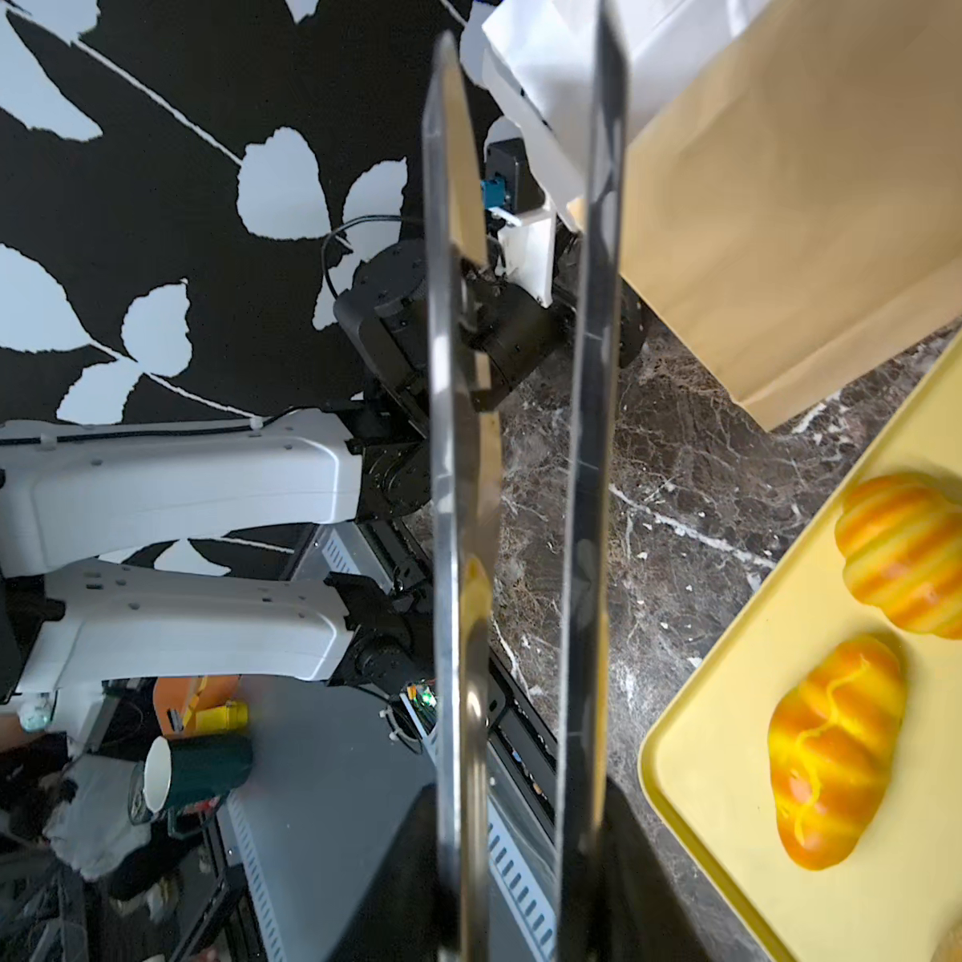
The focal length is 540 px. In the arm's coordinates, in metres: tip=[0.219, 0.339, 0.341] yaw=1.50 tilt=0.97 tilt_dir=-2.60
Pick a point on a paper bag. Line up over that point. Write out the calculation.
Paper bag: at (895, 148)
Going straight down, the gripper lands at: (842, 709)
Offset right in the picture ≈ 0.074 m
Offset up in the picture ≈ 0.207 m
Picture right, in the arm's axes = (cos(yaw), sin(yaw)) = (cos(1.50), sin(1.50)) = (0.071, 0.997)
Picture up, in the arm's axes = (-sin(yaw), cos(yaw)) = (-0.997, 0.071)
Move = offset right · picture right + offset up · picture up = 0.074 · (0.071, 0.997) + 0.207 · (-0.997, 0.071) = (-0.201, 0.088) m
Goal = tip + move = (0.219, 0.339) + (-0.201, 0.088) = (0.018, 0.427) m
Distance to move = √((-0.201)² + 0.088²) = 0.219 m
Lined up before the move (within 0.02 m)? 0.219 ≥ 0.02, so no
